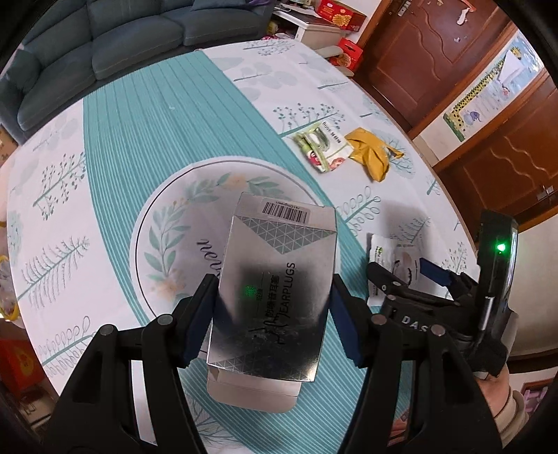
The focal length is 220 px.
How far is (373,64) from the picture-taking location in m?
1.504

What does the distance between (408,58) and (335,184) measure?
2.008m

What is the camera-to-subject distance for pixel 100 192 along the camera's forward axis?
17.5 cm

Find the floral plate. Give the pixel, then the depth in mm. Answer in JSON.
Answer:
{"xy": [167, 224], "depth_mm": 185}

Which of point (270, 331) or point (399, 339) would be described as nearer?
point (399, 339)

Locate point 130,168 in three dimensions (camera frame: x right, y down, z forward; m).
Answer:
(-0.156, -0.056, 0.192)

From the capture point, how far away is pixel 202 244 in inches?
7.37

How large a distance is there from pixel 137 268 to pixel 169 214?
5.9cm

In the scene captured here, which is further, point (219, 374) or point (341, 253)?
point (341, 253)

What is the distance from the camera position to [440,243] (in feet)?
0.868

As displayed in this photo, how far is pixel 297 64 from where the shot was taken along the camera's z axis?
326 mm

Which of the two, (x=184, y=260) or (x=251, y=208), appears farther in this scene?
(x=184, y=260)

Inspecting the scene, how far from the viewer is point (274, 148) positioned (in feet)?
0.792

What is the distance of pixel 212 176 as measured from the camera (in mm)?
212

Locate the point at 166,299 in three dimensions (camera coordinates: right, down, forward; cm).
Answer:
(-9.3, 6.8, 16.3)

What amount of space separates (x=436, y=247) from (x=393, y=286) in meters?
0.176

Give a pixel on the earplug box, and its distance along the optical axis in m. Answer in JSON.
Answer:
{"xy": [276, 290], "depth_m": 0.110}

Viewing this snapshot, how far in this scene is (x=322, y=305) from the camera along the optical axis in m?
0.107

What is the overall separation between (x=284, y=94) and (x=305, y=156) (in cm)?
11.7
